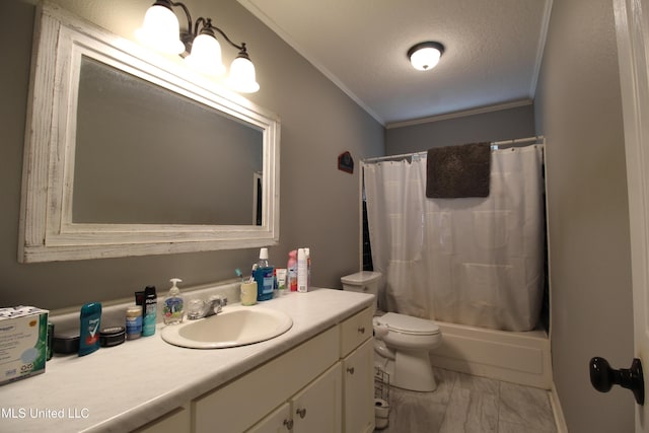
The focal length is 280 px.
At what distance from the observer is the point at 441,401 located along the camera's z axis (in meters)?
1.79

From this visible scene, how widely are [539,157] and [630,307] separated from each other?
5.70ft

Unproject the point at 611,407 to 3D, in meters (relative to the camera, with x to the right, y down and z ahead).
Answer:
(0.79, 0.52, 0.77)

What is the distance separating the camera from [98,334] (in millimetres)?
800

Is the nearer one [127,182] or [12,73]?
[12,73]

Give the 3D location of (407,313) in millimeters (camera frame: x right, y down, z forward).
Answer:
(712, 839, 2428)

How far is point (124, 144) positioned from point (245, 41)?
0.88m

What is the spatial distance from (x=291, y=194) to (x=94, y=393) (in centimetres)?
132

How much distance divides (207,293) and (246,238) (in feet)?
1.11

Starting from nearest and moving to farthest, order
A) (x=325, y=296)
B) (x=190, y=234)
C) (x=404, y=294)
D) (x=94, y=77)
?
(x=94, y=77) → (x=190, y=234) → (x=325, y=296) → (x=404, y=294)

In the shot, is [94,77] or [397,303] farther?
[397,303]

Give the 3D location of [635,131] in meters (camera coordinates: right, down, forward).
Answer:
(0.50, -0.14, 0.45)

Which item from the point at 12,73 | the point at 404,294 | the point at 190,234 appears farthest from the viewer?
the point at 404,294

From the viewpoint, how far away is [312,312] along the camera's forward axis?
44.7 inches

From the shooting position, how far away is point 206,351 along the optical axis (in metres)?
0.77

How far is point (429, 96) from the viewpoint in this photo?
2584 millimetres

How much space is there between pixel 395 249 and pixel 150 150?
201 centimetres

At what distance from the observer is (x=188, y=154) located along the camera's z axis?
122 centimetres

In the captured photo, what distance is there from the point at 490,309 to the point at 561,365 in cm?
59

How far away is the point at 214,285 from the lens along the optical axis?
1245mm

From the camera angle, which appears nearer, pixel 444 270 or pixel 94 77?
pixel 94 77

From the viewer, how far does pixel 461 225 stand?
2225mm

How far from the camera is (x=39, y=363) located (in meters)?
0.65
